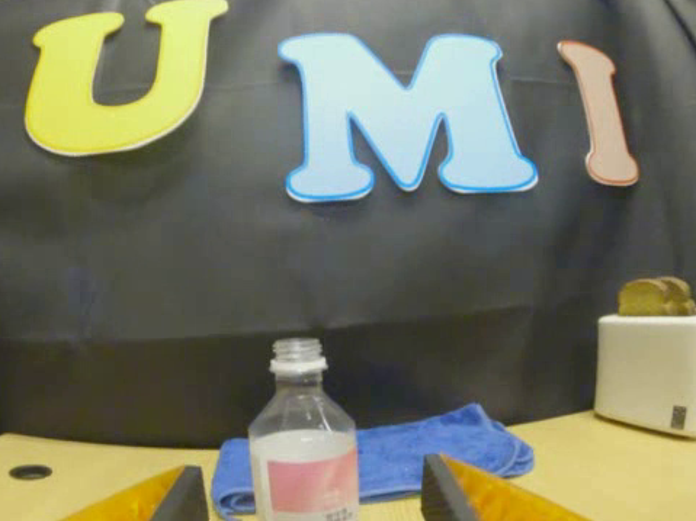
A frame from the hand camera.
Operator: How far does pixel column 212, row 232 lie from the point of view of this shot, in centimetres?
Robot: Around 61.6 centimetres
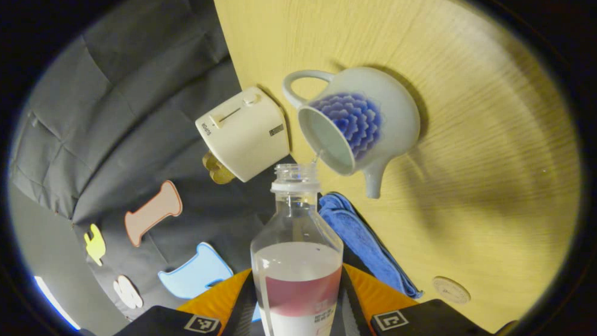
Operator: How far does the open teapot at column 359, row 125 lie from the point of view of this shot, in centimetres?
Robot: Around 10.2 centimetres
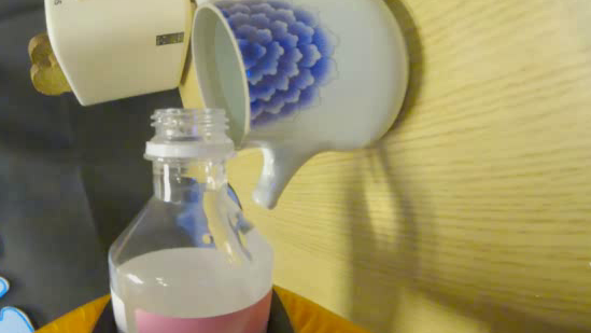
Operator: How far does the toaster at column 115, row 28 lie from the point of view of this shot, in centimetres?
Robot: Around 27.6 centimetres
